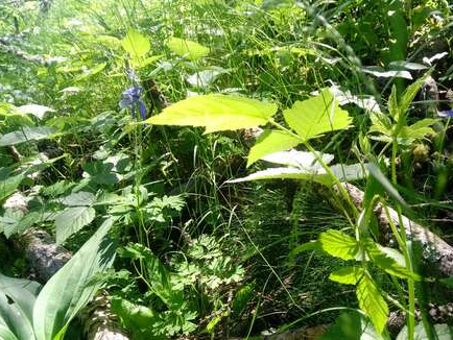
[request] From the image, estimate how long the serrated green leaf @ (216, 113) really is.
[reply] ~3.2 in
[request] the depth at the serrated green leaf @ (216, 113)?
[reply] ~19.7 in
